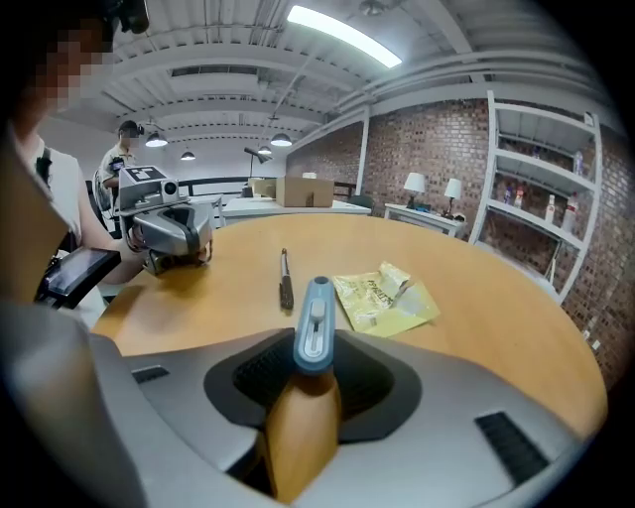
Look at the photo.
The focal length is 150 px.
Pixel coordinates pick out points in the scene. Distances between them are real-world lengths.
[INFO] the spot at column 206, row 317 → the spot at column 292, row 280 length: 4 inches
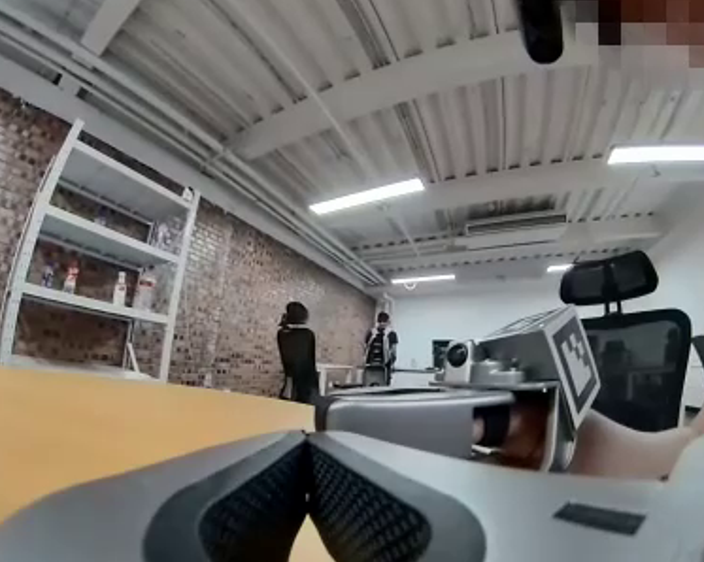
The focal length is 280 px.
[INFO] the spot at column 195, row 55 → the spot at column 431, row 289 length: 190 inches
